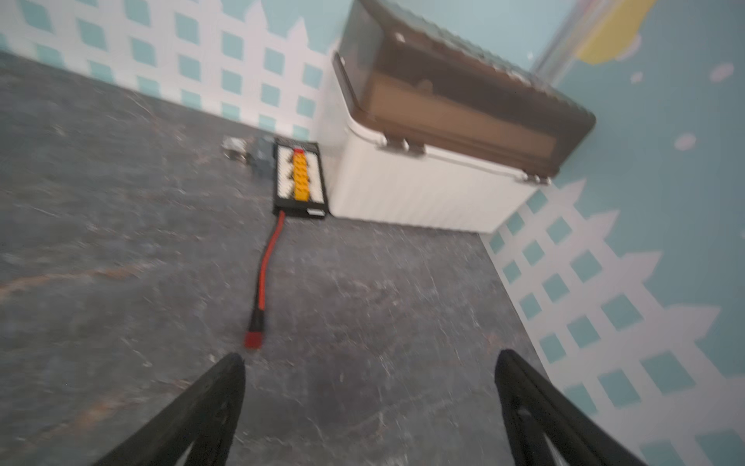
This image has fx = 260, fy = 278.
Prompt: Would the gripper still be short of the lidded box seen at 423,190 after advancing 60 cm in the direction it points? Reply YES or NO.
Response: NO

Prompt: What's the lateral misalignment of the lidded box seen at 423,190 relative to the jaws (centimeters)?
Response: 7.3 cm right

